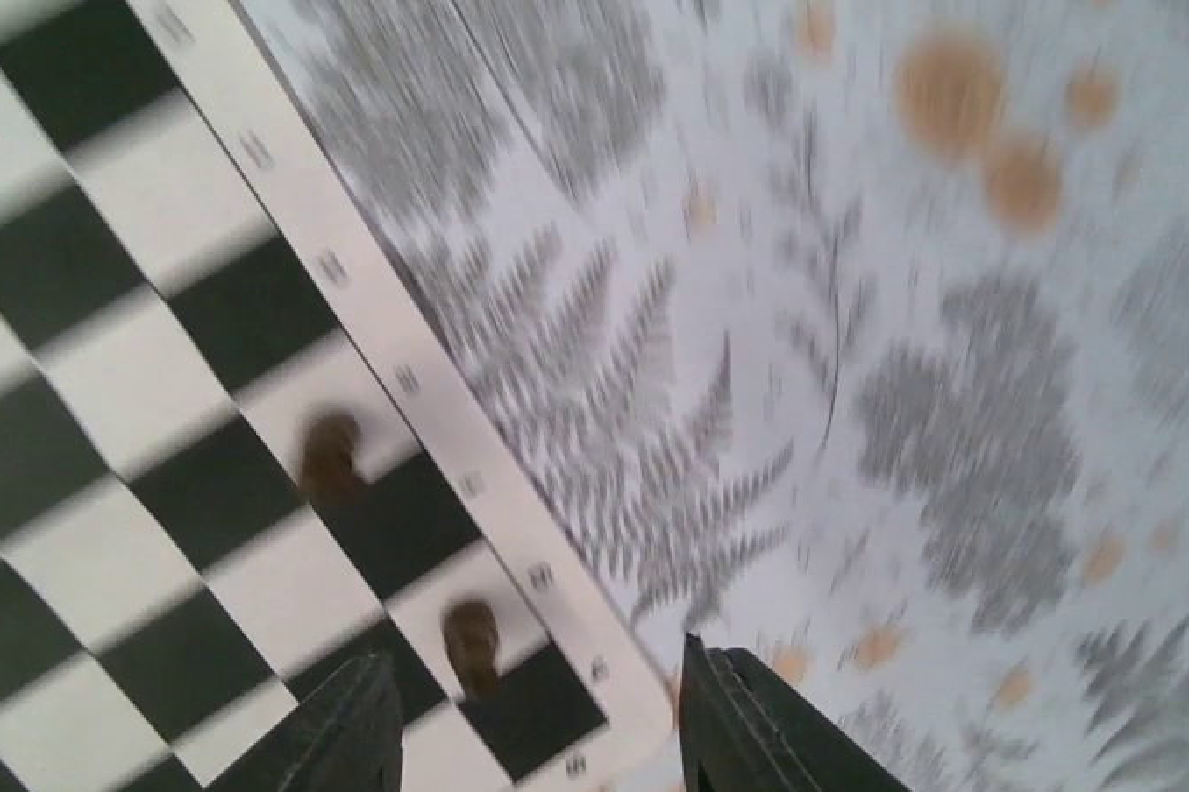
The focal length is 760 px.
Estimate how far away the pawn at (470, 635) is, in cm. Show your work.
True span ≈ 3.1 cm
Opposite edges: (464, 601), (481, 696)
Apparent span = √((481 - 464)² + (696 - 601)²) = 97 px
Distance from the camera = focal length × true span / apparent span = 760 × 3.1 / 97 = 24.3 cm
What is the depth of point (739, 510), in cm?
24.8
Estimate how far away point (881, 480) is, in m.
0.256
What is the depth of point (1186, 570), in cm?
28.5
